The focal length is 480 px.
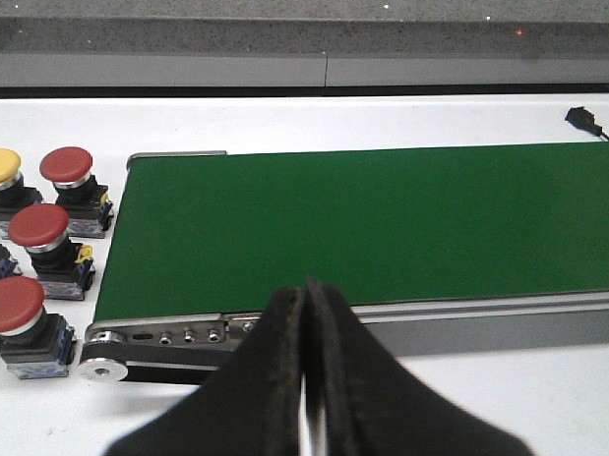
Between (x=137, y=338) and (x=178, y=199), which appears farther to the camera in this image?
(x=178, y=199)

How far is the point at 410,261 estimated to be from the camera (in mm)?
327

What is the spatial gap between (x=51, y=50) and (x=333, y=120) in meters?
0.31

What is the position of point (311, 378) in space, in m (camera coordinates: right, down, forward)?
(0.001, 0.033, 0.106)

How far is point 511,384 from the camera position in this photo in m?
0.34

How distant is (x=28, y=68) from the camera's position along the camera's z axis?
1.738ft

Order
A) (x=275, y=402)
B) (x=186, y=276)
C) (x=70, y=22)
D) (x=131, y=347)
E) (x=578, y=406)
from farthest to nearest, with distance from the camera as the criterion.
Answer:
1. (x=70, y=22)
2. (x=578, y=406)
3. (x=186, y=276)
4. (x=131, y=347)
5. (x=275, y=402)

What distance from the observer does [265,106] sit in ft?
1.84

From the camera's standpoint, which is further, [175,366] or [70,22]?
[70,22]

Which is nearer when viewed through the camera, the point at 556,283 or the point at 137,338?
the point at 137,338

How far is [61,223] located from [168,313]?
10.7cm

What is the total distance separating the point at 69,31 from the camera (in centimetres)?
49.6

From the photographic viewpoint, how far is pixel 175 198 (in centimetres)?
36.0

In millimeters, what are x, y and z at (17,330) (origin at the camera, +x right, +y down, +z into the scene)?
(-168, 60, 287)

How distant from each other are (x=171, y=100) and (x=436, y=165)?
1.068 feet

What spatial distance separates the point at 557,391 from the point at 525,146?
0.20 metres

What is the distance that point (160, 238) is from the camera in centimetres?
33.5

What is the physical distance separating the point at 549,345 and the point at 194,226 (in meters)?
0.27

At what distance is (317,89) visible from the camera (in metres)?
0.58

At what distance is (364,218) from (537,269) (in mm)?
120

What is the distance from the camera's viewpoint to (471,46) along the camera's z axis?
546 mm

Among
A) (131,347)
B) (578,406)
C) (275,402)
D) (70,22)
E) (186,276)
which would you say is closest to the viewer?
(275,402)

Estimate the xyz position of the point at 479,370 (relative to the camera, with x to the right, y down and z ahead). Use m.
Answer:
(0.124, 0.102, 0.351)
